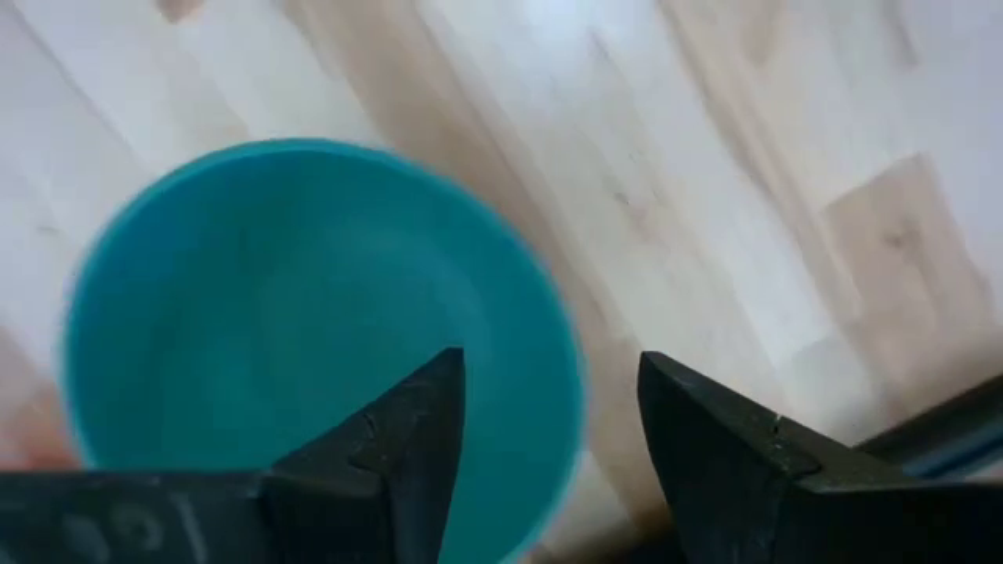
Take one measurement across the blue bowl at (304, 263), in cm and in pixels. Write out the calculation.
True size ≈ 14.4 cm
Edge pixels: (84, 268), (582, 403)
Size in the image = √((582 - 84)² + (403 - 268)²) = 516 px
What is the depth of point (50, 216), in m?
0.200
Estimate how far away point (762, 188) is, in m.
0.205
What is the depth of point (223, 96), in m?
0.192
